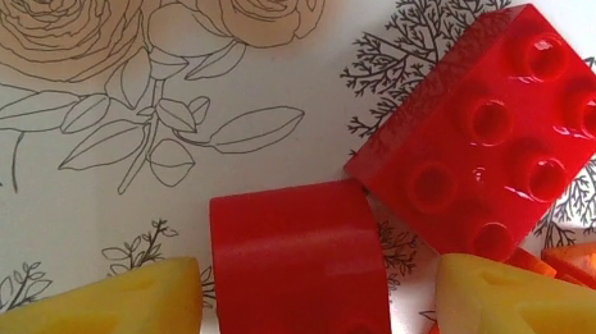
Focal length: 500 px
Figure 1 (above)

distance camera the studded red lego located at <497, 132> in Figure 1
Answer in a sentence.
Relative to the camera, the studded red lego located at <497, 132> in Figure 1 sits at a depth of 9.1 cm.
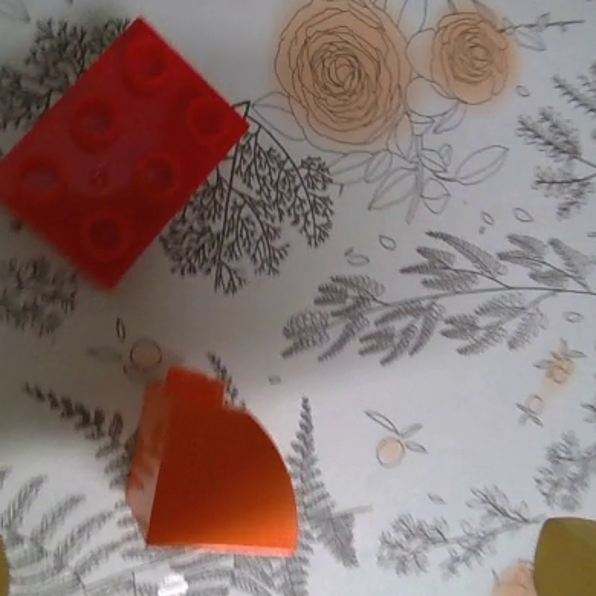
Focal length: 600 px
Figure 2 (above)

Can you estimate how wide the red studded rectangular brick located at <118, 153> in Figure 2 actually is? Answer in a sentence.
To fit around the red studded rectangular brick located at <118, 153> in Figure 2, the fingers should spread 3.1 cm.
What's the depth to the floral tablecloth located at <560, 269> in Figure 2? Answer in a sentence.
The floral tablecloth located at <560, 269> in Figure 2 has a depth from the camera of 18.4 cm.
